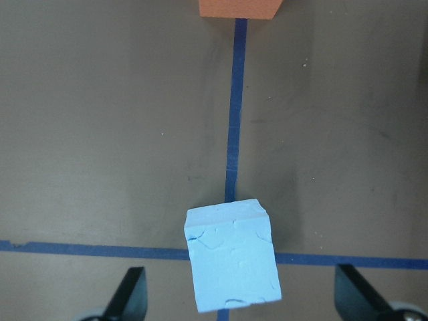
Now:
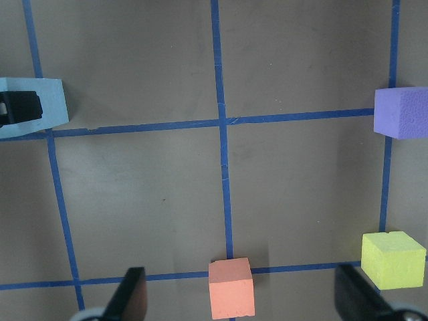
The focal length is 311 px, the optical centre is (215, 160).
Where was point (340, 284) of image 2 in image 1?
on the gripper
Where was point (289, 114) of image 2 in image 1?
[336, 258]
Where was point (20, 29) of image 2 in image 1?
out of view
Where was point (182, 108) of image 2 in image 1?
[165, 228]
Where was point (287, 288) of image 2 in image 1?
out of view
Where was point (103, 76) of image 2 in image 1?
[43, 162]
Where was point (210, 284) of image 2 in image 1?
out of view
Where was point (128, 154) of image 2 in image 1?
[64, 291]
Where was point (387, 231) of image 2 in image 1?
out of view
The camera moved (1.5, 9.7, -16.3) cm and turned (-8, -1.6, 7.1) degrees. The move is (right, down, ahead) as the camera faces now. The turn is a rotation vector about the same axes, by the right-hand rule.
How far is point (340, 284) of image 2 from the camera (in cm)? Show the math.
In image 1: it moves with the camera, so can't triangulate
Estimated depth ≈ 13.9 cm
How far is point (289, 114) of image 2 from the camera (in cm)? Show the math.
In image 1: (336, 258)
Lens distortion: small
Corrected for the turn = (336, 258) rotated by (8, 1.6, -7.1) degrees = (351, 197)
Parallax in y = 197 − 114 = 83 px
Pixels from centre = 197 − 160 = 37 px
Depth = (focal length × move down − pixels from centre × move ahead) / parallax = (311 × 9.7 − 37 × (-16.3)) / 83 = (3016.7 − (-603.1)) / 83 = 3619.8 / 83 = 43.6 cm
